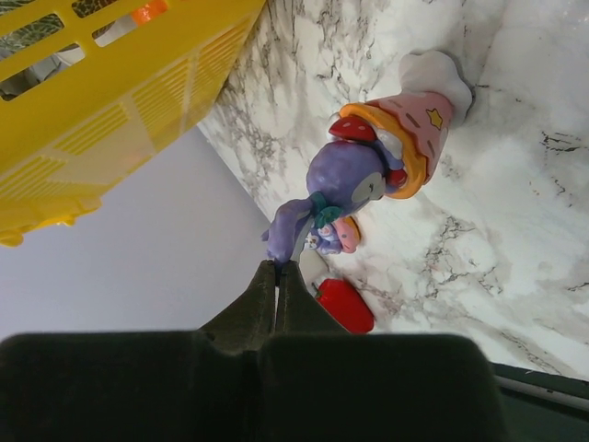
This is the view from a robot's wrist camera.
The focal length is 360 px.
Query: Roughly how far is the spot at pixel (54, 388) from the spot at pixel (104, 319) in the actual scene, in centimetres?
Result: 78.7 centimetres
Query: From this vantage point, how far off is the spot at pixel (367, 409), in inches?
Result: 1.2 inches
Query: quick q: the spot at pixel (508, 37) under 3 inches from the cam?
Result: no
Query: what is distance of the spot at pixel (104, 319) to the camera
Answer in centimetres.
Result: 70.9 centimetres
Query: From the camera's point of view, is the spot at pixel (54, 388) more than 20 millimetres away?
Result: yes
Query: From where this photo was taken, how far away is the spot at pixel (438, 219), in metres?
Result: 0.229 metres
